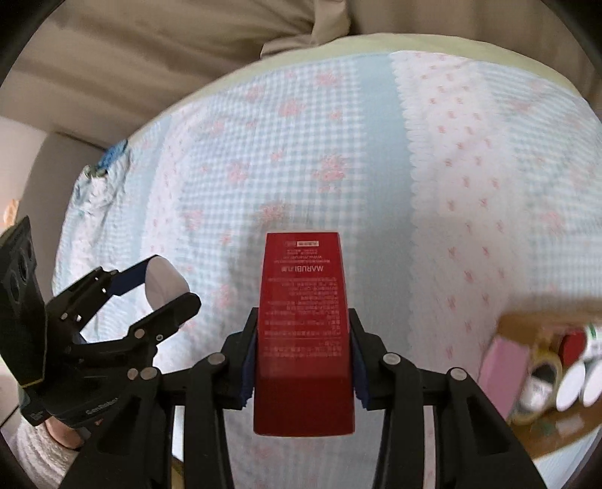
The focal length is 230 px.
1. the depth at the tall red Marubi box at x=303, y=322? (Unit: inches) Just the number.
3.8
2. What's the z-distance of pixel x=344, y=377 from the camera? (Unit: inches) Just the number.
3.3
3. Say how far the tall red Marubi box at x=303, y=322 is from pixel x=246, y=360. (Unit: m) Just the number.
0.029
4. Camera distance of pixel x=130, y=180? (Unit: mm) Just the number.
541
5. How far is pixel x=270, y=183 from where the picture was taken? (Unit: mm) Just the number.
331
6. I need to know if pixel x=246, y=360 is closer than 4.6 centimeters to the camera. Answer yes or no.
no
